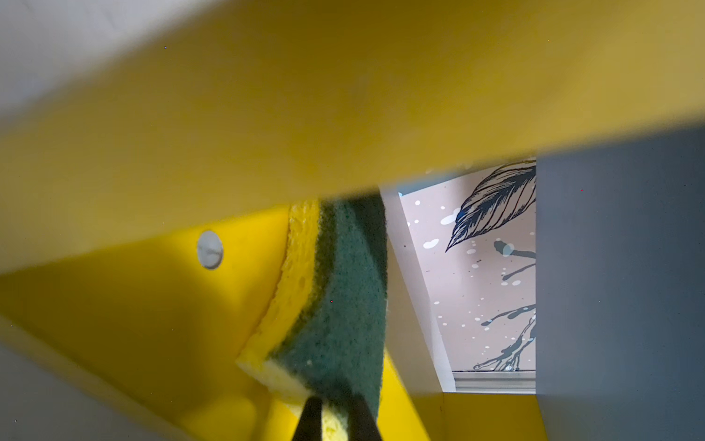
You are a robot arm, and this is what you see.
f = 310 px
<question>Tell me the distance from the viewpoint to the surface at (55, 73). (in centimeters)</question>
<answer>roughly 6.2cm</answer>
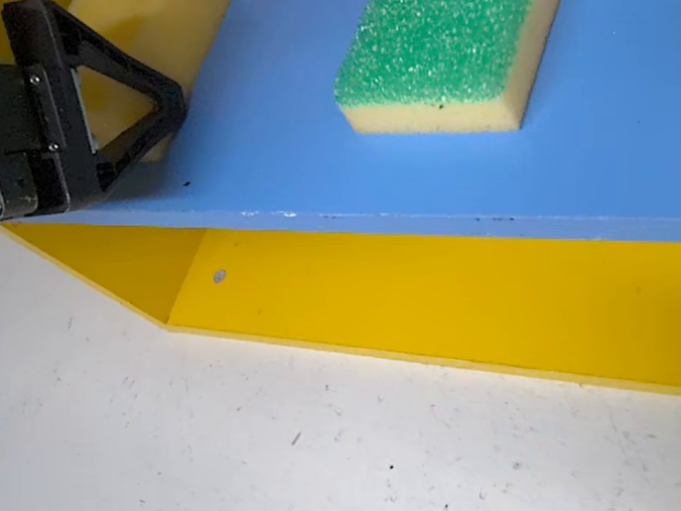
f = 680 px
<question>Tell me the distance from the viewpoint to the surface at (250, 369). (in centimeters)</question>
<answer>roughly 44.5cm</answer>
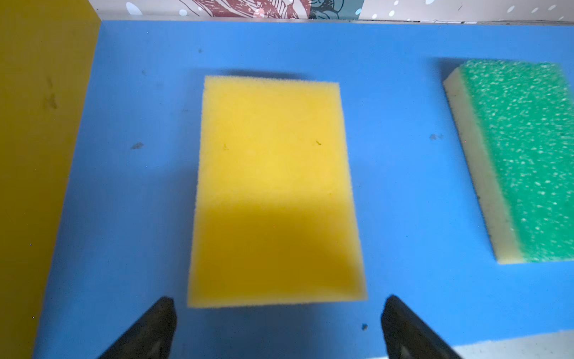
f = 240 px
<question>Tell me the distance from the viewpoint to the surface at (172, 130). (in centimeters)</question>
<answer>roughly 13.9cm</answer>
